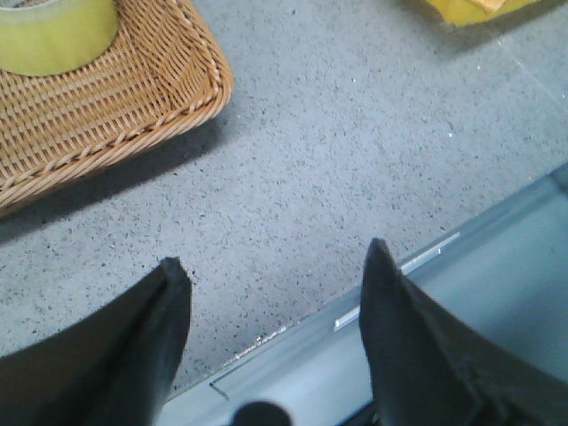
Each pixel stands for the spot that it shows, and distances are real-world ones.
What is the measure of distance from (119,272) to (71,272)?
0.102ft

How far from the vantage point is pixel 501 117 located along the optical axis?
0.373m

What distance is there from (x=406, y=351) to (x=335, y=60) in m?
0.334

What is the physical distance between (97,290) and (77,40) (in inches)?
7.33

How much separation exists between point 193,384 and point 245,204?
12.5 centimetres

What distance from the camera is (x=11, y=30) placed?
0.990 ft

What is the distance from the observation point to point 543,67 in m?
0.402

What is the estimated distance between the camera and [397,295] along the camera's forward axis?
10.1 centimetres

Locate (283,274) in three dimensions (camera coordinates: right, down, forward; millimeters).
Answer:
(-1, 56, 302)

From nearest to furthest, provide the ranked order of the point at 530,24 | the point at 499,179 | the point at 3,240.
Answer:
1. the point at 3,240
2. the point at 499,179
3. the point at 530,24

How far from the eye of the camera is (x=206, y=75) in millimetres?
301

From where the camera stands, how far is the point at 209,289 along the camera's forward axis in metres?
0.294

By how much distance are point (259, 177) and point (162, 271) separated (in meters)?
0.233

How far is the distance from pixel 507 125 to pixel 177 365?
35.1cm

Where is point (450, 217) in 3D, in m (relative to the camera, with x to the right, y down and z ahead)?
(0.125, 0.018, 0.329)

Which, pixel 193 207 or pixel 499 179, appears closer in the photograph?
pixel 193 207

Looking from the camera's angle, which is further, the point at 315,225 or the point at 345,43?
the point at 345,43

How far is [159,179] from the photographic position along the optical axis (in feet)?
1.074

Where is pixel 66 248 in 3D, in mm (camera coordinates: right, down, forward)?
(-150, 37, 300)

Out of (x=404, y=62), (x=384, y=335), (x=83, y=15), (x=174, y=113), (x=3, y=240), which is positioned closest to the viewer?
(x=384, y=335)

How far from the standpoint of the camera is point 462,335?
0.081 m

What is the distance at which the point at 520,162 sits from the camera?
354 millimetres

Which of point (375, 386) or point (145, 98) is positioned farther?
point (145, 98)
